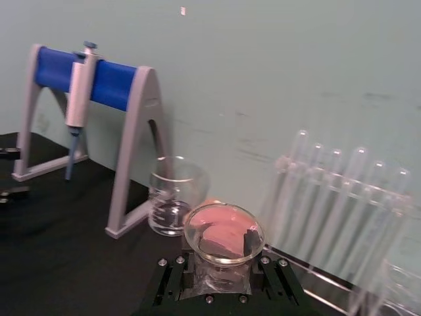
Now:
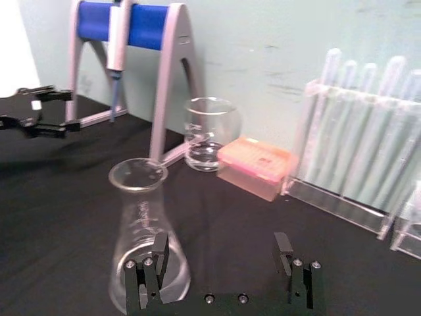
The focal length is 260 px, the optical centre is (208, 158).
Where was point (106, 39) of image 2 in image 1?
[67, 91]
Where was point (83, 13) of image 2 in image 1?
[43, 61]
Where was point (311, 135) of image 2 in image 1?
[279, 204]
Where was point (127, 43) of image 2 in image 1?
[90, 99]
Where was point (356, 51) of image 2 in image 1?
[323, 130]
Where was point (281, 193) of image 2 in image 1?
hidden
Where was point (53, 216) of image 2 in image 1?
out of view
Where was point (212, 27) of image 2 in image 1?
[182, 87]
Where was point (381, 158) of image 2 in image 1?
[347, 233]
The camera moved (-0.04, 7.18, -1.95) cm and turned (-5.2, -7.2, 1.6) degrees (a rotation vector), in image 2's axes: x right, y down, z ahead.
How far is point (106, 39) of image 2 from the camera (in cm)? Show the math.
In image 1: (67, 91)
Lens distortion: small
With the camera's turn undone = (67, 91) rotated by (5.2, 7.2, -1.6) degrees = (102, 73)
Disparity in y = 73 - 39 = 34 px
Pixels from centre = 73 - 158 = -85 px
Depth = (focal length * move down - pixels from centre * move ahead) / disparity = (260 * 7.18 - (-85) * (-1.95)) / 34 = (1866.8 - 165.75) / 34 = 1701.05 / 34 = 50.0 cm
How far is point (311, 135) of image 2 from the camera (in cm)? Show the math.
In image 1: (279, 204)
Lens distortion: small
With the camera's turn undone = (279, 204) rotated by (5.2, 7.2, -1.6) degrees = (315, 179)
Disparity in y = 179 - 135 = 44 px
Pixels from centre = 179 - 158 = 21 px
Depth = (focal length * move down - pixels from centre * move ahead) / disparity = (260 * 7.18 - 21 * (-1.95)) / 44 = (1866.8 - (-40.95)) / 44 = 1907.75 / 44 = 43.4 cm
